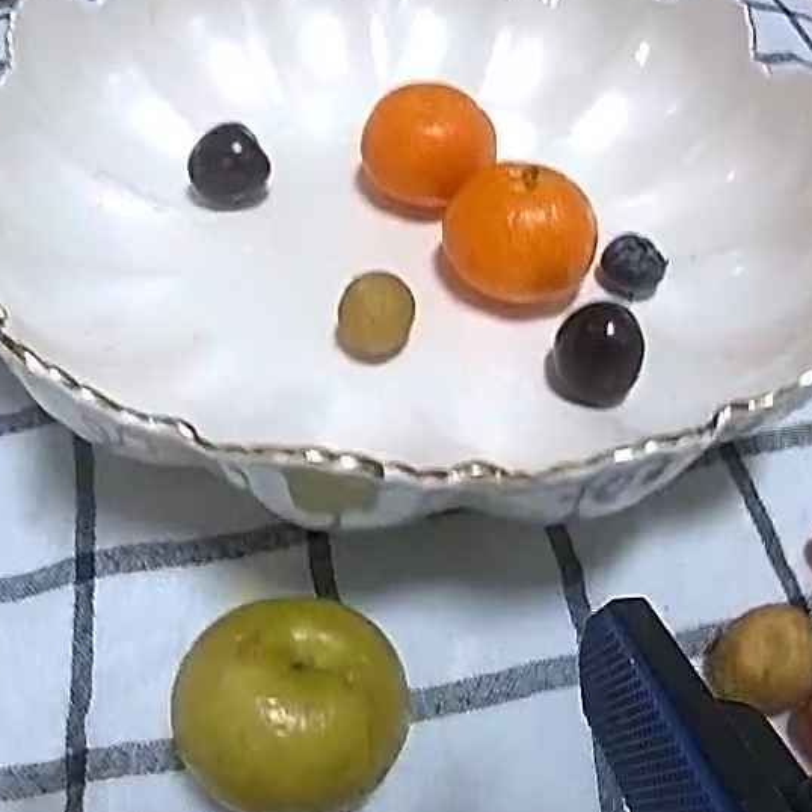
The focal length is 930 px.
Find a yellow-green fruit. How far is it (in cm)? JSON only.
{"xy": [293, 690], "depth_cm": 16.5}
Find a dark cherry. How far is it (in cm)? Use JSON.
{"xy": [595, 355], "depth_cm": 23.9}
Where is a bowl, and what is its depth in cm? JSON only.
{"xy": [168, 328], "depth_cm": 27.5}
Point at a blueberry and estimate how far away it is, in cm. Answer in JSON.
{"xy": [630, 267], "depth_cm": 27.2}
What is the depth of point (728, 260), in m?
0.27
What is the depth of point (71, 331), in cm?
25.9
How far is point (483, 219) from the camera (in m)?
0.26
